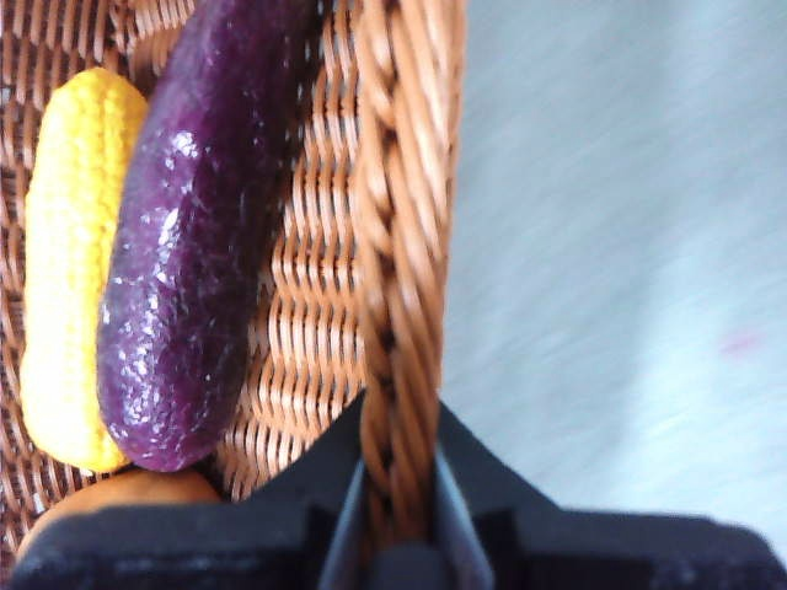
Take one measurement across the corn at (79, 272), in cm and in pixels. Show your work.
Physical span ≈ 14.0 cm
Opposite edges: (69, 465), (90, 69)
Span in pixels = √((90 − 69)² + (465 − 69)²) = 397 px
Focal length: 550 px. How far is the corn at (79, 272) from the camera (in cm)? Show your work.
Depth = focal length × physical span / span in pixels = 550 × 14.0 / 397 = 19.4 cm
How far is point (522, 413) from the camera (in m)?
0.248
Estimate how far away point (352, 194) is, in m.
0.172
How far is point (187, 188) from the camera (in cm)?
15.5
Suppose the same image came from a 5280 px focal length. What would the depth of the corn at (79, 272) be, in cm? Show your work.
Depth = focal length × physical span / span in pixels = 5280 × 14.0 / 397 = 186.2 cm
